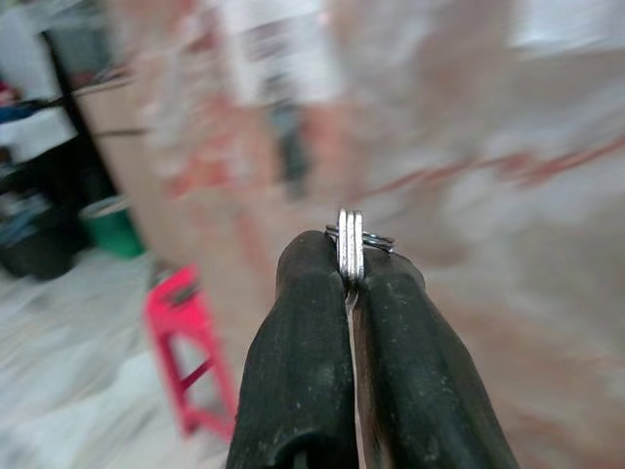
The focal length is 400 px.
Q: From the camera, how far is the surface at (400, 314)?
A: 6.4 cm
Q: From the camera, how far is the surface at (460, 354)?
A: 6.2 cm
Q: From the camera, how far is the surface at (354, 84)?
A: 31.8 cm
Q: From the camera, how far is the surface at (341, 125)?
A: 33.7 cm
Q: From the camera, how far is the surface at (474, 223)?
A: 30.3 cm
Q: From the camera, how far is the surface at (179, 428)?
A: 99.4 cm
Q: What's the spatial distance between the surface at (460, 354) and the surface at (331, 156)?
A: 30.4 cm
